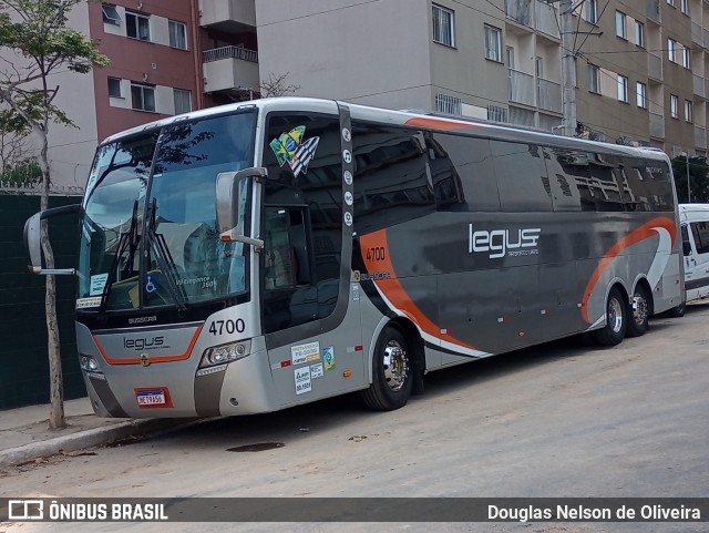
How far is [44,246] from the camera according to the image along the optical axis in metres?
10.2

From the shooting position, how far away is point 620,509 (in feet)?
19.6

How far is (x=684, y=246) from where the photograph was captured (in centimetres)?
2045

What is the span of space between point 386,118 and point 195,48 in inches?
935

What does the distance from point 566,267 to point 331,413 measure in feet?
18.3

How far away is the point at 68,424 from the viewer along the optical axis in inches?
410

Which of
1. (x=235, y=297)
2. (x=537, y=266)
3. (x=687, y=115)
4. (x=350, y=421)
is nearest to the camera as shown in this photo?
(x=235, y=297)

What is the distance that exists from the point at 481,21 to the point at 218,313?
21.7 m

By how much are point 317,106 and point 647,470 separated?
532cm

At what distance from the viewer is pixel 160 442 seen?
989cm

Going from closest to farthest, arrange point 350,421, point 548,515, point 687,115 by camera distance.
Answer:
point 548,515 < point 350,421 < point 687,115

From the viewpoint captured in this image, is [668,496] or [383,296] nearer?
[668,496]

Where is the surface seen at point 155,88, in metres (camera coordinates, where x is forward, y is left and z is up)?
(30.88, 7.42, 6.66)

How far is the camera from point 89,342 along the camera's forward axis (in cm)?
938

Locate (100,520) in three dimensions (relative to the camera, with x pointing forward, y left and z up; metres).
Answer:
(6.80, 2.09, -2.09)

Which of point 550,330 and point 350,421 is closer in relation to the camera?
point 350,421

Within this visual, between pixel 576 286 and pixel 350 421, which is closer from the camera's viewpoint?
pixel 350 421

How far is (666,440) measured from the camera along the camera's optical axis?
792cm

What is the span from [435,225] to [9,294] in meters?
5.95

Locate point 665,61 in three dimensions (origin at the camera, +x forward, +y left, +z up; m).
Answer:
(43.31, -16.28, 10.73)

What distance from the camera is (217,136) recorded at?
8.96 meters

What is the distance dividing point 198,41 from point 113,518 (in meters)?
28.4

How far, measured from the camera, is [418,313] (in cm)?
1088
